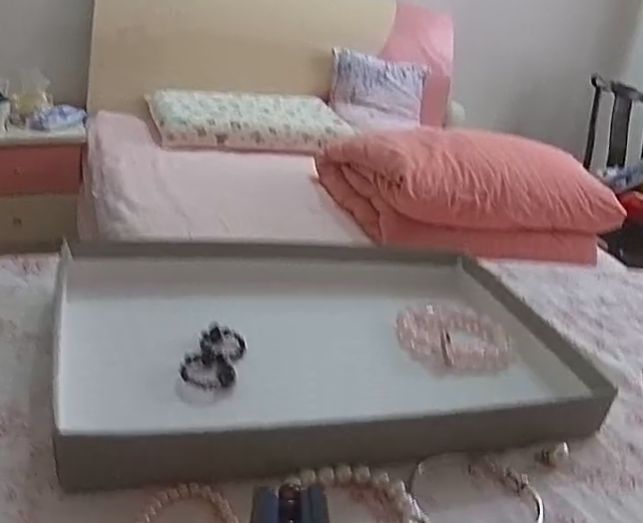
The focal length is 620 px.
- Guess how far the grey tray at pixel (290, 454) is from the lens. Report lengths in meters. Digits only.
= 0.27
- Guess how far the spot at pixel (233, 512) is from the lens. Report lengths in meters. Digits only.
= 0.25
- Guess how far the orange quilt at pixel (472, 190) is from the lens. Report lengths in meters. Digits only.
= 1.37
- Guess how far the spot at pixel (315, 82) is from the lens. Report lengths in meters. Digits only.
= 2.37
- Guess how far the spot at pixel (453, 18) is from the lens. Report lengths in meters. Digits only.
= 2.56
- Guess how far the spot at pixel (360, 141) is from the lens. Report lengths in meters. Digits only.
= 1.57
